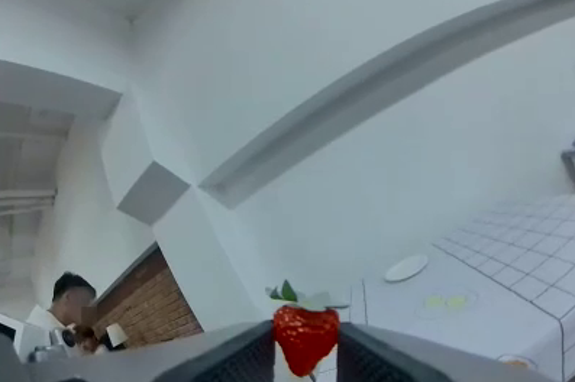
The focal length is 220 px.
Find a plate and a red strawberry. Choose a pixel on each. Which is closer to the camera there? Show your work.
Plate: at (404, 269), depth ≈ 69.0 cm
Red strawberry: at (306, 337), depth ≈ 10.2 cm
Comparison: 10.2 < 69.0
Closer to the camera: red strawberry
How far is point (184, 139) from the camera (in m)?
0.965
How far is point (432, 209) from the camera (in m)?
0.830
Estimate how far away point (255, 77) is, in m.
0.834
